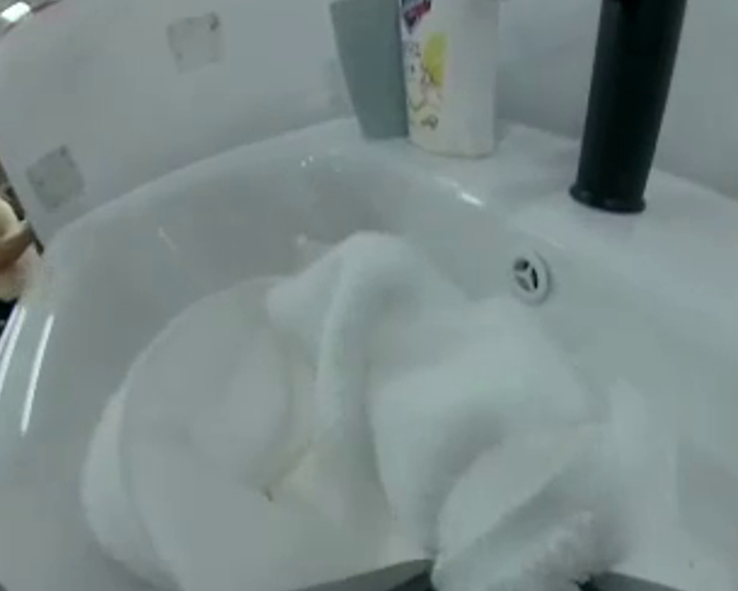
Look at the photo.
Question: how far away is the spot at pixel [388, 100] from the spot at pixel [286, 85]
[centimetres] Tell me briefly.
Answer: 19.8 cm or so.

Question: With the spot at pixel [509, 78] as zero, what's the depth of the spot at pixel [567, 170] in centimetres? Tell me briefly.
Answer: Roughly -10.0 cm.

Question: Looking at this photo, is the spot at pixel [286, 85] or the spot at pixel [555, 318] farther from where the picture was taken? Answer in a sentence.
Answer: The spot at pixel [286, 85] is further.

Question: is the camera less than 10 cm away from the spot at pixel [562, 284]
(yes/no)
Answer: No.

